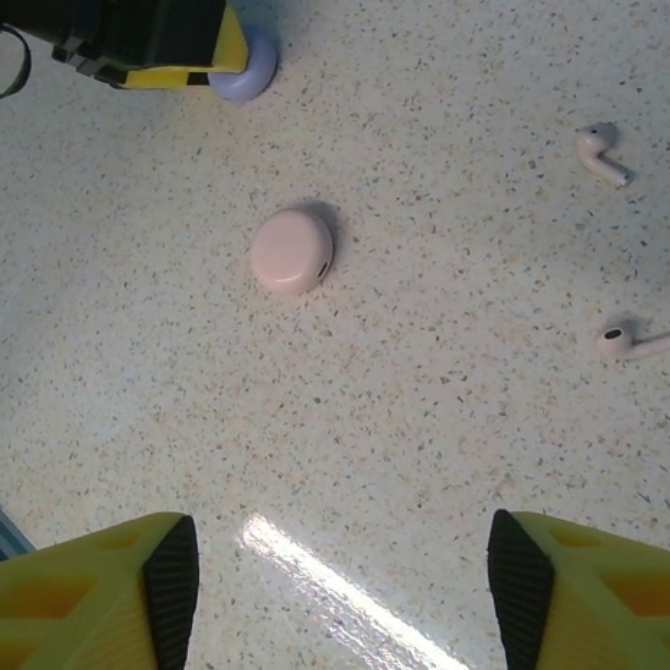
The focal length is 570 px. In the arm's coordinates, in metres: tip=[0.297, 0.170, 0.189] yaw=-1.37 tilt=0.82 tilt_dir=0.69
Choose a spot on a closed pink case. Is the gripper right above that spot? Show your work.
Closed pink case: pixel (292, 251)
Spot straight below the gripper: (525, 491)
Offset right in the image ≈ -0.108 m
Offset up in the image ≈ 0.126 m
Image right, in the arm's axes = (cos(yaw), sin(yaw)) = (cos(-1.37), sin(-1.37)) = (0.199, -0.980)
Image up, in the arm's axes = (-sin(yaw), cos(yaw)) = (0.980, 0.199)
Move = offset right * image right + offset up * image up = -0.108 * (0.199, -0.980) + 0.126 * (0.980, 0.199) = (0.102, 0.131) m
New position = tip + move = (0.297, 0.170) + (0.102, 0.131) = (0.399, 0.301) m
Distance to move = sqrt(0.102^2 + 0.131^2) = 0.166 m
Lined up (within 0.02 m)? 0.166 >= 0.02, so no
